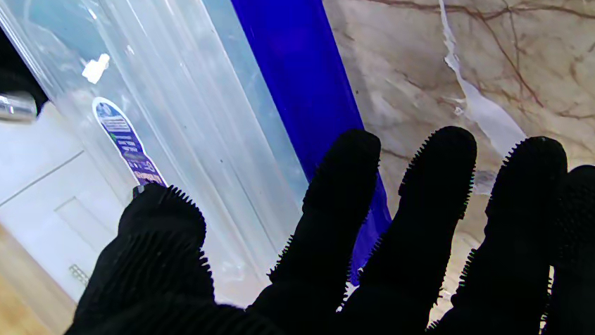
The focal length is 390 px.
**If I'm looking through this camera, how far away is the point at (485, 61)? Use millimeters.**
It's about 120 millimeters away.

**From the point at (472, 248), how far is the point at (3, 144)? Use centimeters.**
I get 63.0 centimeters.

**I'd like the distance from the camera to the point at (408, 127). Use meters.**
The point at (408, 127) sits about 0.158 meters away.

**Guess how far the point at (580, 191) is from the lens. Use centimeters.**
The camera is 8.4 centimeters from the point at (580, 191).

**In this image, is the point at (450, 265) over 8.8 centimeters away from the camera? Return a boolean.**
True

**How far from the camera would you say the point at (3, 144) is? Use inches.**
22.6 inches or so.

